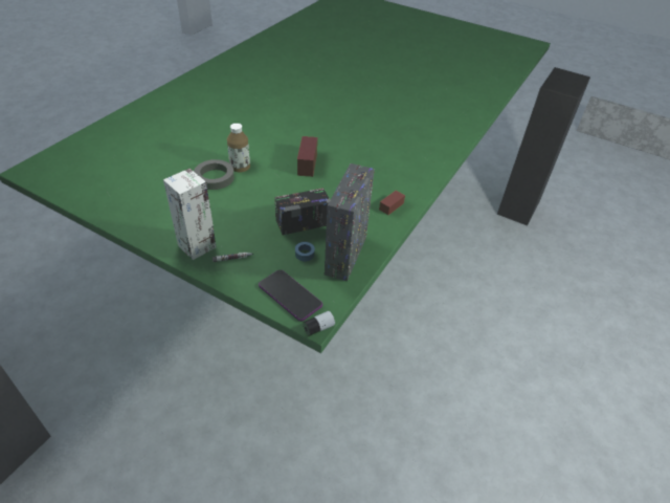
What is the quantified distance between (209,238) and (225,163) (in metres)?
0.328

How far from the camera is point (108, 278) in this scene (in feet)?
7.467

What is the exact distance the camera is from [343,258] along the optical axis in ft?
3.937

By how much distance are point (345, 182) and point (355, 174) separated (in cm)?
3.9

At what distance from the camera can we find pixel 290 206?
1313mm

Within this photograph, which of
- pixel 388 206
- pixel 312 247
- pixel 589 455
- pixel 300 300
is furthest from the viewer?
pixel 589 455

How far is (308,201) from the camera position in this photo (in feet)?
4.364

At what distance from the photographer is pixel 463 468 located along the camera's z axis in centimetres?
175.4

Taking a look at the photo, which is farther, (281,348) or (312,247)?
(281,348)

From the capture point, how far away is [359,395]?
1930 millimetres

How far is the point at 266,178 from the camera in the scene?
1518mm

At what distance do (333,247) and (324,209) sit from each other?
0.600ft

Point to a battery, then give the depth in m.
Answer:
(318, 323), 1.120 m

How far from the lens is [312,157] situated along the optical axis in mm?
1502

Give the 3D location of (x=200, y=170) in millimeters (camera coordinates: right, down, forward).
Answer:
(-380, -229, 1495)

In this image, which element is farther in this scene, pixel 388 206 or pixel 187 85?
pixel 187 85

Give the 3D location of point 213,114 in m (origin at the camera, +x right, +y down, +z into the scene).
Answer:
(-0.404, -0.452, 1.751)

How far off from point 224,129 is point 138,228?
19.76 inches

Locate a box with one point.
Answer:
(302, 211)

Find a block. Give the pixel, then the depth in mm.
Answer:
(307, 156), 1505 mm
